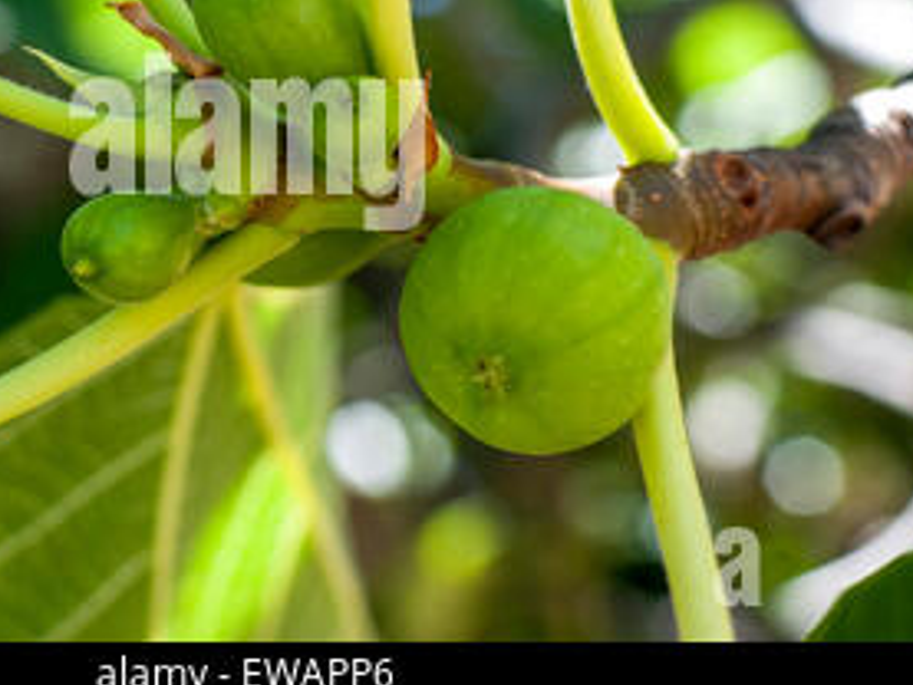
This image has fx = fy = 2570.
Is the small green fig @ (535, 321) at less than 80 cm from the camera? Yes
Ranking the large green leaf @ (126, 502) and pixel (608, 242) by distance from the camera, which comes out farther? large green leaf @ (126, 502)
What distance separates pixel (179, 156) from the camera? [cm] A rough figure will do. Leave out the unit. 33
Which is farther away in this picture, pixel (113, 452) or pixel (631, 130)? pixel (113, 452)
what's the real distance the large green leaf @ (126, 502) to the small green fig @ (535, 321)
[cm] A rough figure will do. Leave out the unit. 17
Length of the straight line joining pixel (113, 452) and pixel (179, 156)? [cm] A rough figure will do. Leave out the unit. 14
